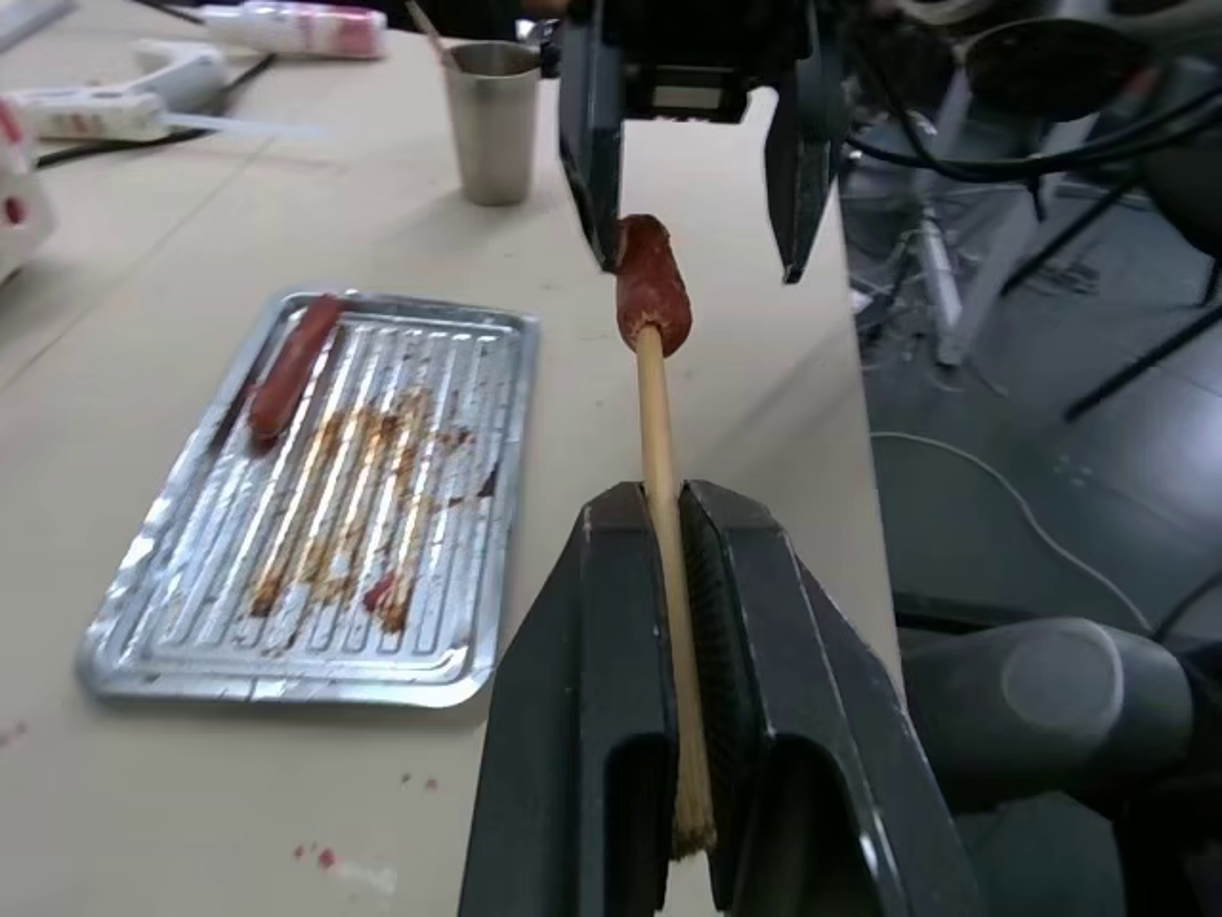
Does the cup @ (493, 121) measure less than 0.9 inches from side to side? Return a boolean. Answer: False
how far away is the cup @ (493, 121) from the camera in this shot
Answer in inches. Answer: 17.8 inches or so.
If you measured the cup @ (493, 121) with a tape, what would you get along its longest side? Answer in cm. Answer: I'd say 10.6 centimetres.
